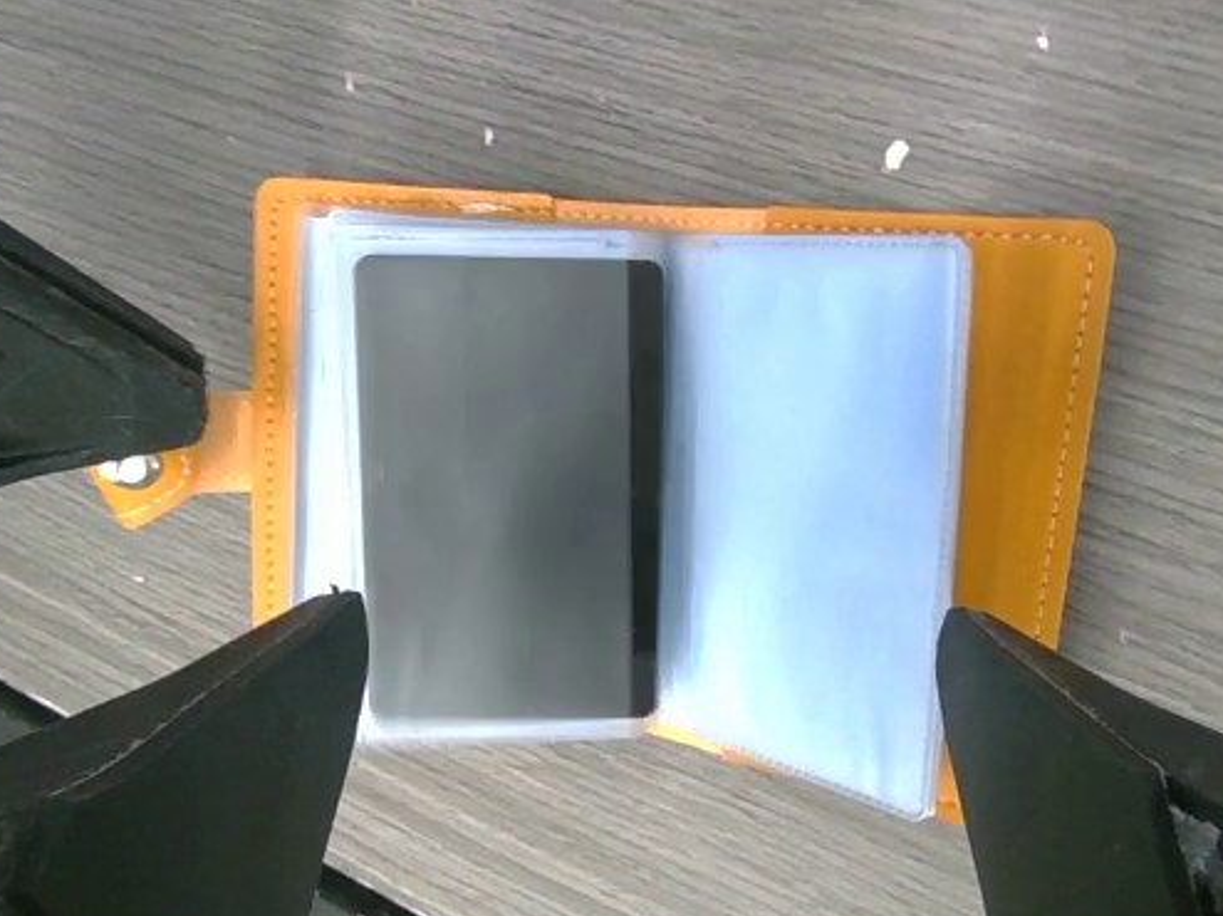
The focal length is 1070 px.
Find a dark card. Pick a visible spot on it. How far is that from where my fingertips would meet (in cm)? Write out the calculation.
Where the fingertips would meet: pixel (640, 633), depth ≈ 14.9 cm
Dark card: pixel (506, 340), depth ≈ 18.5 cm
Forward = object depth - fingertip depth = 18.5 - 14.9 = 3.6 cm
Right of the fingertips ≈ -2.4 cm
Down from the fingertips ≈ -4.6 cm
Total distance = √(forward² + right² + down²) = √(3.6² + (-2.4)² + (-4.6)²) = 6.3 cm
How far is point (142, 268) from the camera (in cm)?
24.7
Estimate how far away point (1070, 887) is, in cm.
10.3
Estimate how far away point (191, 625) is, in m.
0.26
